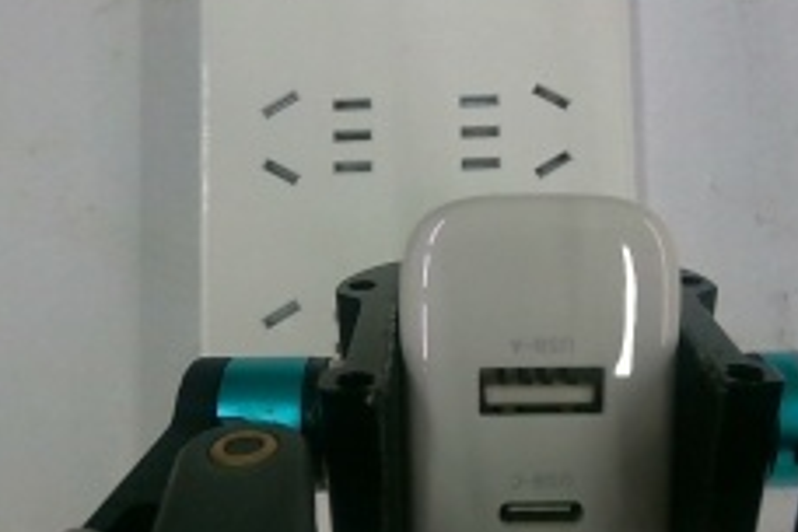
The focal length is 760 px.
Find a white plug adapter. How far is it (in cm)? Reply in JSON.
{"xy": [537, 271], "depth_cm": 9.3}
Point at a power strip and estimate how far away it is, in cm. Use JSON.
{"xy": [418, 71], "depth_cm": 15.1}
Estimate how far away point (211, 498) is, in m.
0.07
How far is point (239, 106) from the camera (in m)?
0.15
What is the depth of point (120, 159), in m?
0.18
